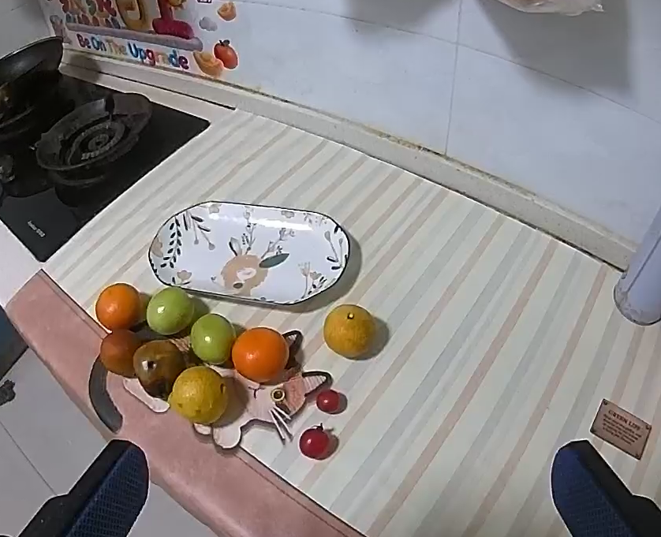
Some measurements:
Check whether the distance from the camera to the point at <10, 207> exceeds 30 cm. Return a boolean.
True
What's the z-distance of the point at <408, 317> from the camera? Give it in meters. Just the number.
0.586
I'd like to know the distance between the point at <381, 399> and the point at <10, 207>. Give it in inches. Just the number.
30.6
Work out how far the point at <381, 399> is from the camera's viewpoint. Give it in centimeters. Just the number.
52.1
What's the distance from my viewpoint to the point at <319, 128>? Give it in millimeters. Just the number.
813
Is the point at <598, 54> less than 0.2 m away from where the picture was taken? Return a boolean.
False
